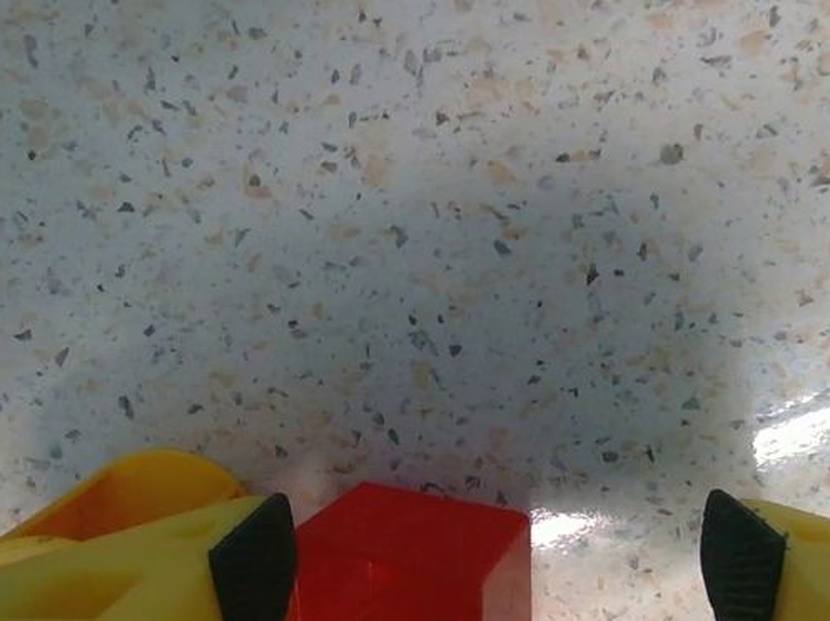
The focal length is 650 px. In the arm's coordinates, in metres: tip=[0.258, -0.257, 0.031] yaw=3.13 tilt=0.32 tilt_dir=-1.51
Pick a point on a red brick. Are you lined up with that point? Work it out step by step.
Red brick: pixel (409, 596)
Spot straight below the gripper: (501, 470)
Gap right in the picture ~ -0.013 m
Gap up in the picture ~ -0.010 m
Picture right, in the arm's axes = (cos(yaw), sin(yaw)) = (cos(3.13), sin(3.13)) = (-1.000, 0.012)
Picture up, in the arm's axes = (-sin(yaw), cos(yaw)) = (-0.012, -1.000)
Move = gap right * picture right + gap up * picture up = -0.013 * (-1.000, 0.012) + (-0.010) * (-0.012, -1.000) = (0.013, 0.010) m
New position = tip + move = (0.258, -0.257) + (0.013, 0.010) = (0.271, -0.247) m
Distance to move = sqrt(0.013**2 + 0.010**2) = 0.016 m
Lined up (within 0.02 m)? 0.016 < 0.02, so yes
